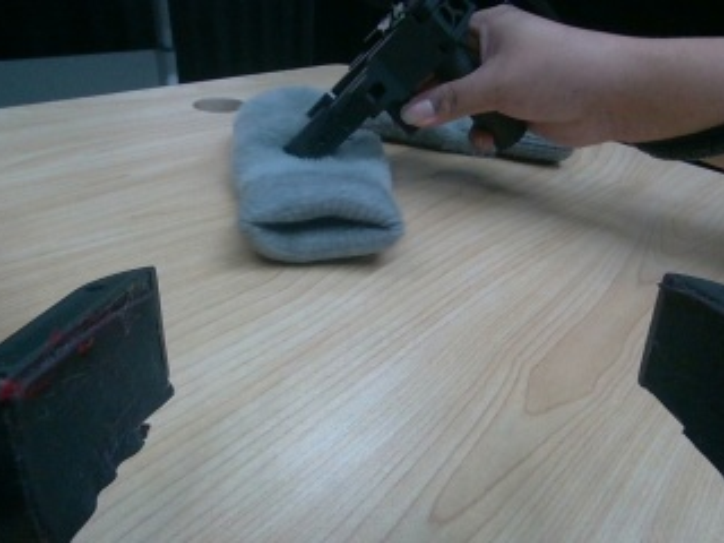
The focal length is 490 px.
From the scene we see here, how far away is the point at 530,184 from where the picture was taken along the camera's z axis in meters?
0.369

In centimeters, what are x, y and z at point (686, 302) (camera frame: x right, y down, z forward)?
(5.3, 0.5, 8.0)

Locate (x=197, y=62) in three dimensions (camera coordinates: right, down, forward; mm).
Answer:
(-491, -626, 1460)

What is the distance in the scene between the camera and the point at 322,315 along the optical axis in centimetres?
21.9

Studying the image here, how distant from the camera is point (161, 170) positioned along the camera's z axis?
0.336 metres

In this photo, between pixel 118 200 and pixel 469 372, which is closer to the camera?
pixel 469 372

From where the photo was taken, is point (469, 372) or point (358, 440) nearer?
point (358, 440)

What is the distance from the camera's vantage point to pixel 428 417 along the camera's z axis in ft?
0.575

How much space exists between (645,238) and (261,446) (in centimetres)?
26.9

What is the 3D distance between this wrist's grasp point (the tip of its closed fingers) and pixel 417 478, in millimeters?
71

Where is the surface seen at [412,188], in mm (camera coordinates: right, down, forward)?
(35, -57, 343)

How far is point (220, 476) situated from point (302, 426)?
31 millimetres

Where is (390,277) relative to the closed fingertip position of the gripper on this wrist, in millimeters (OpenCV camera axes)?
(6, -5, 136)

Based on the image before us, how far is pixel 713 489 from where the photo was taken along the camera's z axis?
0.521 feet

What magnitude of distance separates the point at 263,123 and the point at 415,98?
0.104 m

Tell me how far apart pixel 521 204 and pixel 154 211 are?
0.236 metres

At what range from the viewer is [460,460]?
16.1 cm

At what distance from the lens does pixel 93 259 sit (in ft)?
0.788

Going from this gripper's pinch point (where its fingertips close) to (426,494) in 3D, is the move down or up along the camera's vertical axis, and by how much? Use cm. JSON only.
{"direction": "down", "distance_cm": 6.1}

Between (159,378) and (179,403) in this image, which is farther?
(179,403)

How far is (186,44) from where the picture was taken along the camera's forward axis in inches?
56.47

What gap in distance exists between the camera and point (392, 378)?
0.189m

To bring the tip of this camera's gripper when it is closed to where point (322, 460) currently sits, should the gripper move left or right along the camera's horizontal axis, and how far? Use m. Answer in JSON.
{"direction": "left", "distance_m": 0.021}

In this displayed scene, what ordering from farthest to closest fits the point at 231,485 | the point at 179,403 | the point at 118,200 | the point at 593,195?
the point at 593,195, the point at 118,200, the point at 179,403, the point at 231,485

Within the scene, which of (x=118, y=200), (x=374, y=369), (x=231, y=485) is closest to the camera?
(x=231, y=485)

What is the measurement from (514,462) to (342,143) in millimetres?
221

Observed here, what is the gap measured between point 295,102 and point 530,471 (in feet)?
0.957
